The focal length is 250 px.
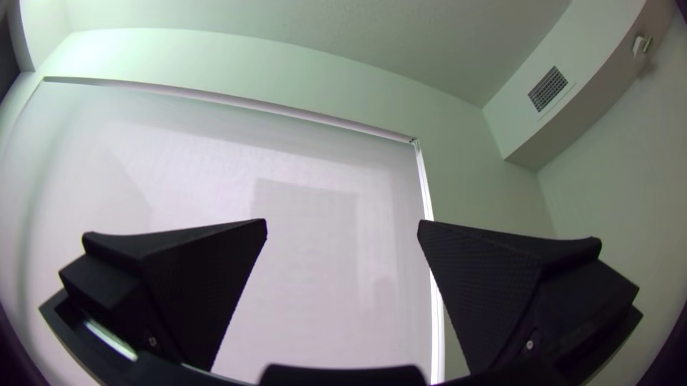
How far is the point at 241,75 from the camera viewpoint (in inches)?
32.28

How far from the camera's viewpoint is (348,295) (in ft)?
1.78

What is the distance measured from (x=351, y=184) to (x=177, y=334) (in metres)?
0.67

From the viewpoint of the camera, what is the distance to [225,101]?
71.9 cm

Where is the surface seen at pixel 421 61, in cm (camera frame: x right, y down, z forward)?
(38.5, -50.8, 110.4)

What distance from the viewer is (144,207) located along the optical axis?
0.47 m

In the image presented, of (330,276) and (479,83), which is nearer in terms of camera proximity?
(330,276)

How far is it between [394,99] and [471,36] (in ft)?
1.71

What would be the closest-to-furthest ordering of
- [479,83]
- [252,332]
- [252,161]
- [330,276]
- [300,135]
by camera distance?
[252,332] < [330,276] < [252,161] < [300,135] < [479,83]

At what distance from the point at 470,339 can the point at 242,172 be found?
647mm

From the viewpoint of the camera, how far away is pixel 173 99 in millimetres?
661

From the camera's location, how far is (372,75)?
108.7 centimetres

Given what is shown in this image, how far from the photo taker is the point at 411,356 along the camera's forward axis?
1.599ft

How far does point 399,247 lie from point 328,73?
73.7cm

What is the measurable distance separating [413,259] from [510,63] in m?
1.16

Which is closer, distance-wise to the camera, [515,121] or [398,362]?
[398,362]

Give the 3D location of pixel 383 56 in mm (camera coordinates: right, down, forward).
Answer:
(191, -520, 1094)

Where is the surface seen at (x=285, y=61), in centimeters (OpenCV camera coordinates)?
(-24.2, -42.6, 94.2)

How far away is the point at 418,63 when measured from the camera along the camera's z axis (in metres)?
1.12

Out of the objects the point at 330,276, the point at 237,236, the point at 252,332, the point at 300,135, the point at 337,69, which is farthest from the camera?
the point at 337,69

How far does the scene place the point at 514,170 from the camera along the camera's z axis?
1120 mm

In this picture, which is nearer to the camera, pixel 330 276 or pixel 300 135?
pixel 330 276

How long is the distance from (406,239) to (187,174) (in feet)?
2.10
